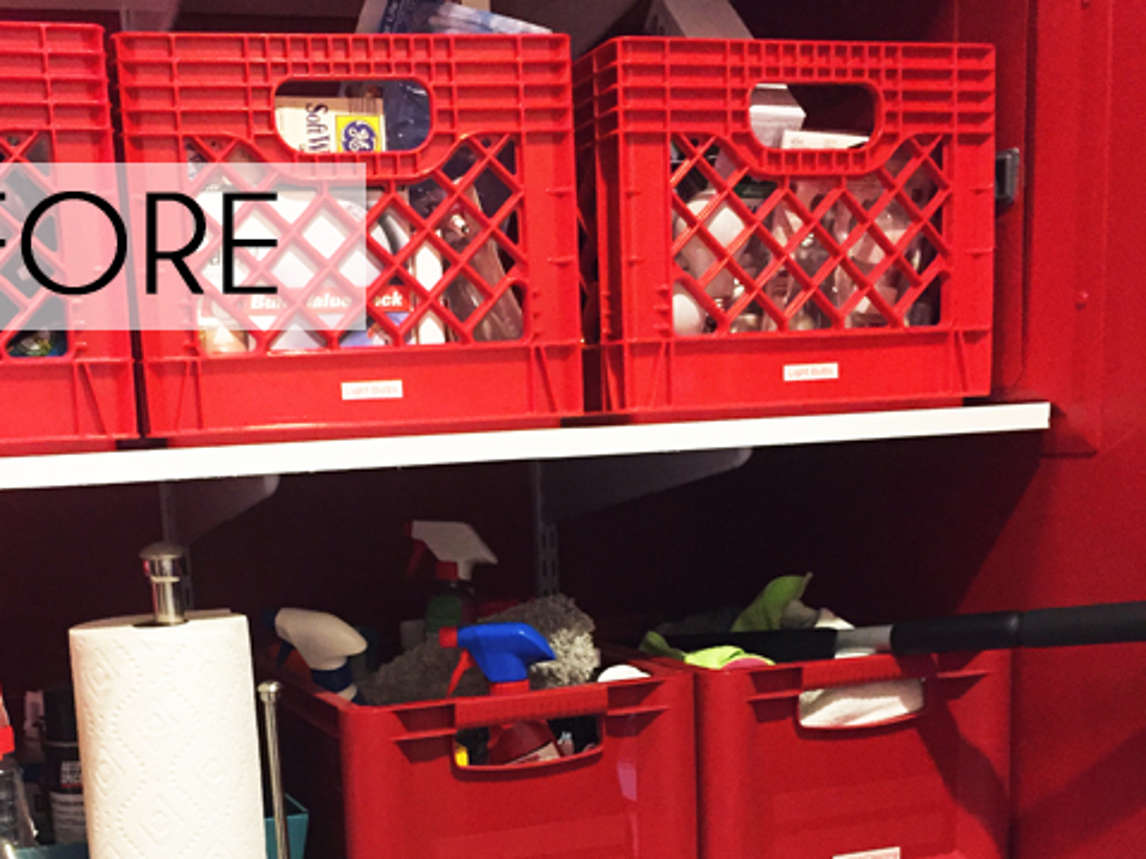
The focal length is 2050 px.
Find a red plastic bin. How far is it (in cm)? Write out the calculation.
Pixel: (448, 183)
Edge pixels: (113, 44), (577, 374)
Size in pixels = √((577 − 113)² + (374 − 44)²) = 569 px
True size ≈ 38.6 cm
Depth = focal length × true size / size in pixels = 2050 × 38.6 / 569 = 139.1 cm
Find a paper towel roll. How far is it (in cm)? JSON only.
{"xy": [175, 819], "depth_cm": 137.8}
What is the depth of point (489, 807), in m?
1.460
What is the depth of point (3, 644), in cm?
182.7
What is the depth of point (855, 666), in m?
1.518
